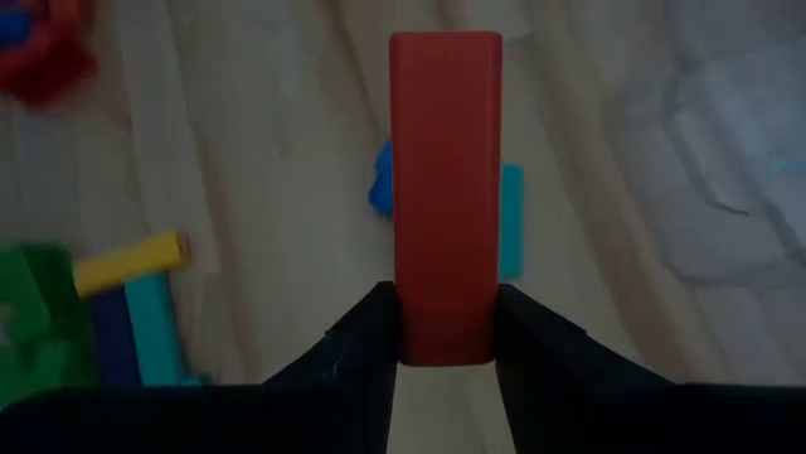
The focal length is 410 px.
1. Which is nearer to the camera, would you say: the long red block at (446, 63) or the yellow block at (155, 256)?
the long red block
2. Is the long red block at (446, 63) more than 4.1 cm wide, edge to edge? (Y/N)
N
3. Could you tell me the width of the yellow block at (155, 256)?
22 mm
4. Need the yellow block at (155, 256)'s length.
79 mm
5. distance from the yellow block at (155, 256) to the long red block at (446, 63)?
268 mm
